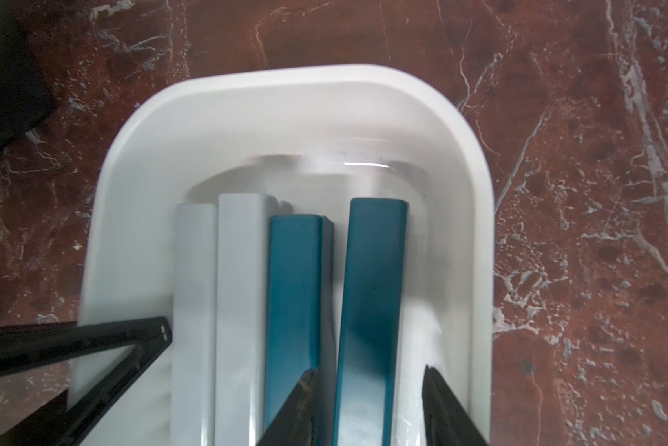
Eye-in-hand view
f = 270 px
Does the ray from the fingers go within 3.1 centimeters of the outer teal bar located at (375, 286)?
A) Yes
B) No
A

How much further along its pointing direction must the tool tip go to reach the level of the outer teal bar located at (375, 286)?
A) 16.1 centimeters
B) 3.6 centimeters
C) 7.6 centimeters
B

